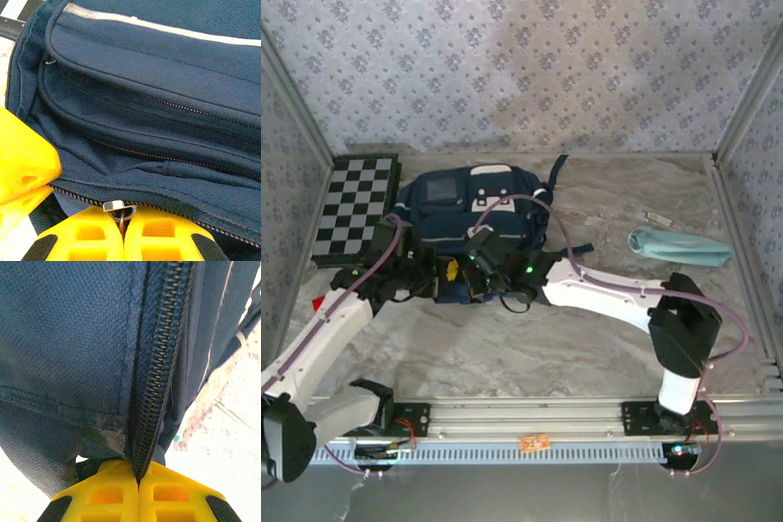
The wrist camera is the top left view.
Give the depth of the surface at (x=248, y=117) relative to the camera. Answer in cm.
~9.1 centimetres
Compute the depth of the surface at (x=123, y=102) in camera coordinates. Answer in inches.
~4.3 inches
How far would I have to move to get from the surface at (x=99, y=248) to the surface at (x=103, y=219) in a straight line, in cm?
~1.5 centimetres
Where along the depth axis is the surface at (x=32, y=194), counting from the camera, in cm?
~7.8 centimetres
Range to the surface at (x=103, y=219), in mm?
~73 millimetres
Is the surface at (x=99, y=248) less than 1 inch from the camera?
no
